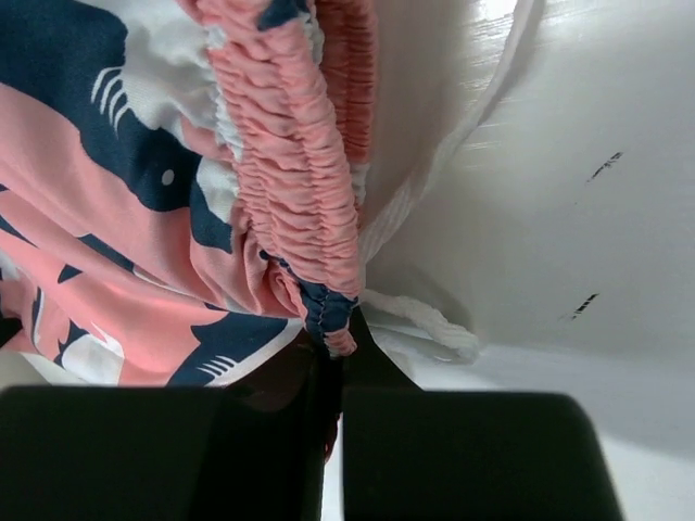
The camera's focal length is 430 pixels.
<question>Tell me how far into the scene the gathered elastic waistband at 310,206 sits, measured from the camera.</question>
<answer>About 96 millimeters.</answer>
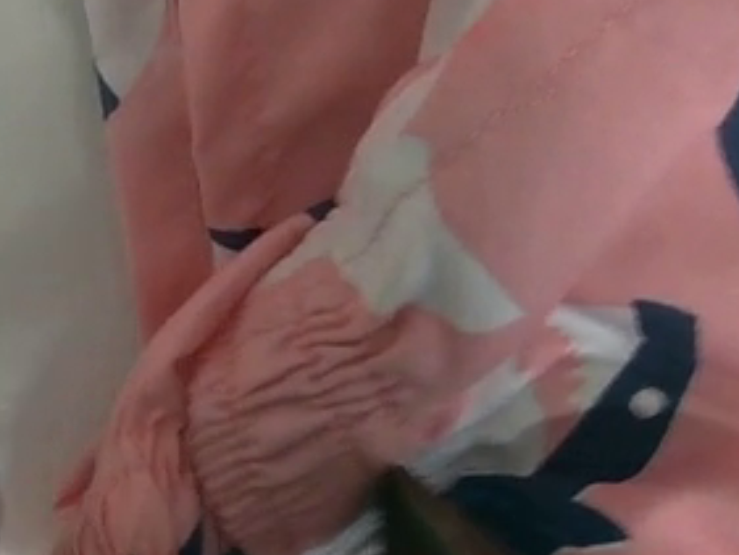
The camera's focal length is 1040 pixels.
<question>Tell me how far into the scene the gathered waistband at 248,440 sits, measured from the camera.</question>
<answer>About 122 millimeters.</answer>
